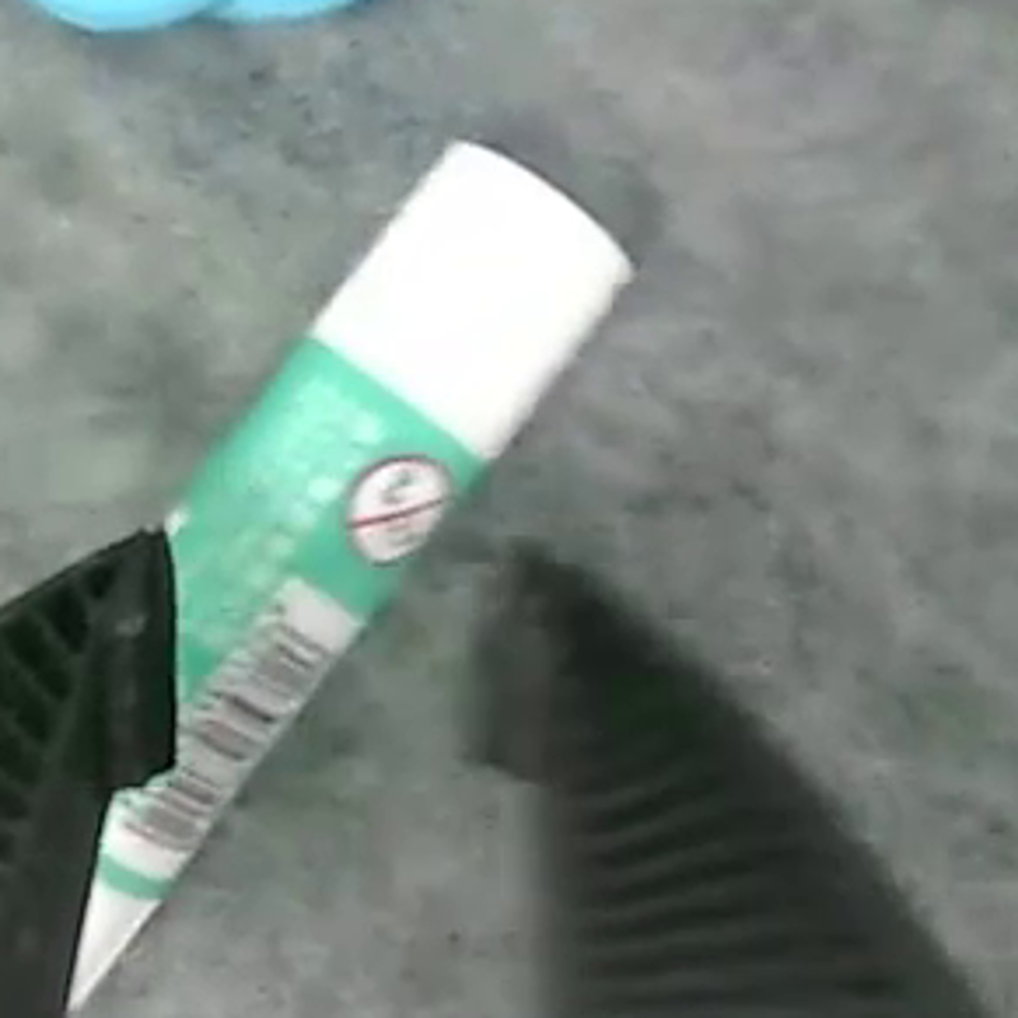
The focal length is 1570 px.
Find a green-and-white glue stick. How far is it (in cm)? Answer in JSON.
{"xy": [481, 288], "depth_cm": 13.1}
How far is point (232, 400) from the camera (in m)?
0.147
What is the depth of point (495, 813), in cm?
15.1
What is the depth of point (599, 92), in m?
0.151
